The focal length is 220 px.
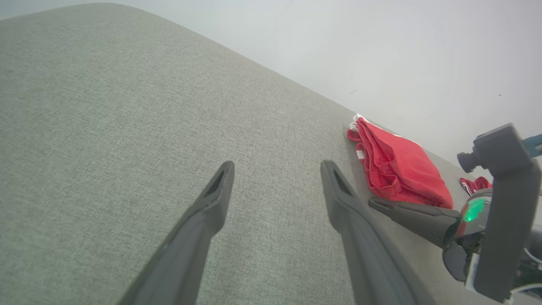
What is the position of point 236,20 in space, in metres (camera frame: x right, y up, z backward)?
(-0.090, 0.349, -0.576)

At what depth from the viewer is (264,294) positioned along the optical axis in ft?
0.554

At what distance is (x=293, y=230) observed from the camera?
0.689ft

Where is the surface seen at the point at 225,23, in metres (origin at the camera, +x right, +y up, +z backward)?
(-0.121, 0.344, -0.584)

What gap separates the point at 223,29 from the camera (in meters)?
0.592

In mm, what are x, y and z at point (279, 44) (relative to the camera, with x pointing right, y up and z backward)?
(25, 297, -597)

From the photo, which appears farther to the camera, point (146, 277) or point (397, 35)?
point (397, 35)

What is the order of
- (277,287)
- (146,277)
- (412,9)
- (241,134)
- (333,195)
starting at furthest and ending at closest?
(412,9), (241,134), (277,287), (333,195), (146,277)

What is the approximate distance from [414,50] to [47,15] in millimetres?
754

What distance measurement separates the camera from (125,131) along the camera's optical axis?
206 mm

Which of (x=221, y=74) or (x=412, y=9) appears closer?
(x=221, y=74)

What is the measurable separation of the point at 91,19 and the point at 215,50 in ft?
0.635

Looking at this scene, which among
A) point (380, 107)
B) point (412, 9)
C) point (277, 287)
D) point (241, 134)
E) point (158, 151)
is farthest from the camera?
point (380, 107)

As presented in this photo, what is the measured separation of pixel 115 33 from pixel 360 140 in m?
0.400

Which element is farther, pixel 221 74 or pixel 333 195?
pixel 221 74

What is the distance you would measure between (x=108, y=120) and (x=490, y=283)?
0.339 m

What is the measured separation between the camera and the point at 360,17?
21.11 inches

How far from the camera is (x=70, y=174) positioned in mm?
166

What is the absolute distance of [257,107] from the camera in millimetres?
316

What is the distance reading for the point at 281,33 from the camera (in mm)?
582

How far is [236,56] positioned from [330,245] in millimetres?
385

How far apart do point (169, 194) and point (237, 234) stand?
0.069 meters

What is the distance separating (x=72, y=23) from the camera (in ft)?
0.986
